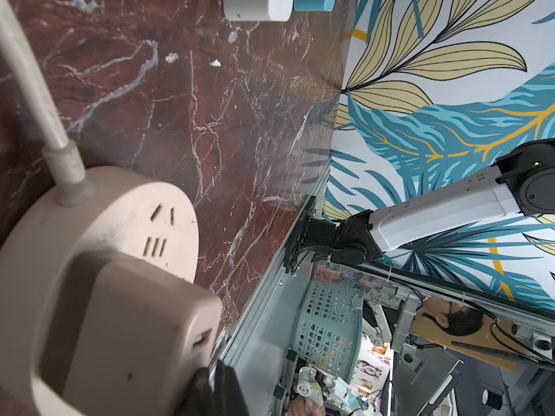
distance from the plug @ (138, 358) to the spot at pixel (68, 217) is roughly 4.9 centimetres
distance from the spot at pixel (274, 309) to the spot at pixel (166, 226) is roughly 50.4 centimetres
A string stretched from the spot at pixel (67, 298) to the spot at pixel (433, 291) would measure 104.6 centimetres.
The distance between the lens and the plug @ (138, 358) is 7.7 centimetres.
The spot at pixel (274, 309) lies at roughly 60.8 centimetres from the camera.
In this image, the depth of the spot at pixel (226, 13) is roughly 19.6 centimetres.
